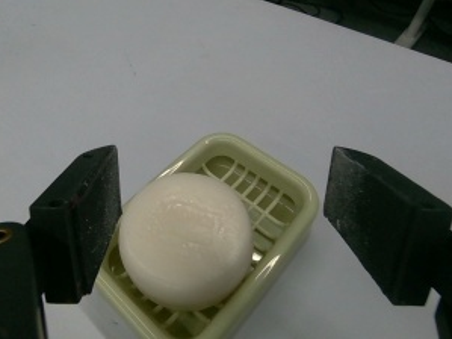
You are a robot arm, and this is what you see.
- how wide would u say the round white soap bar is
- 6.2 cm
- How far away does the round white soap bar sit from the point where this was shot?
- 15.4 cm
